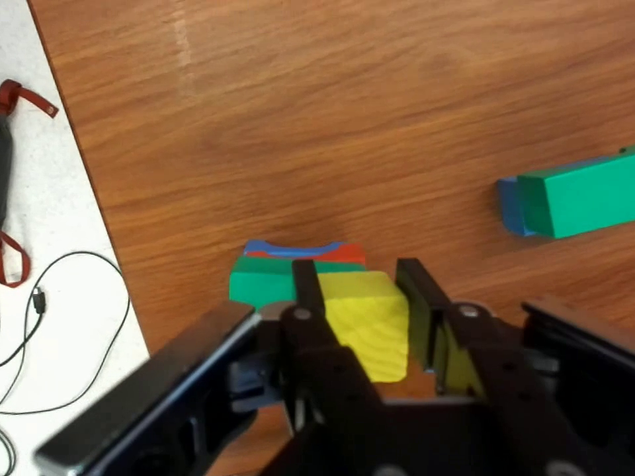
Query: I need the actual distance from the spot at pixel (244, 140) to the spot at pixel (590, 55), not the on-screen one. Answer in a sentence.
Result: Measured in 3D, the distance from the spot at pixel (244, 140) to the spot at pixel (590, 55) is 19 centimeters.
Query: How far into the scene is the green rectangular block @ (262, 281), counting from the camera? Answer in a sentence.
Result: The green rectangular block @ (262, 281) has a depth from the camera of 20 centimeters.
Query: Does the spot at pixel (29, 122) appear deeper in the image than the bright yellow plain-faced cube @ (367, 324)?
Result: Yes
